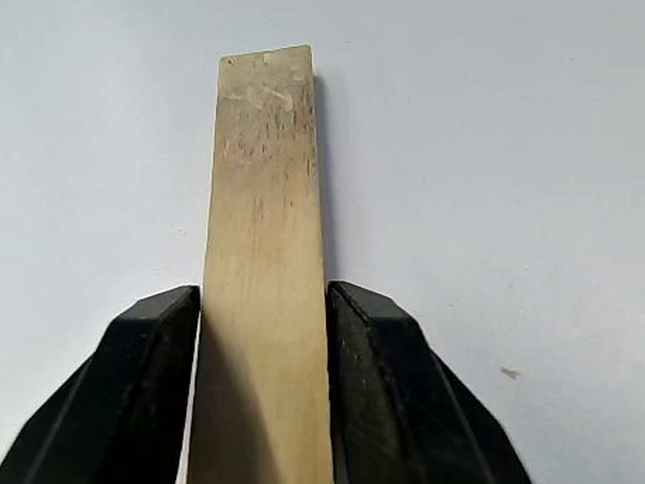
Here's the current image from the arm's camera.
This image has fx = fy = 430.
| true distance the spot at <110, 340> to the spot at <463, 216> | 3.7 in |
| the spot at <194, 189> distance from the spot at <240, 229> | 1.3 in |
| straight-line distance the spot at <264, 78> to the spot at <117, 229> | 2.4 in |
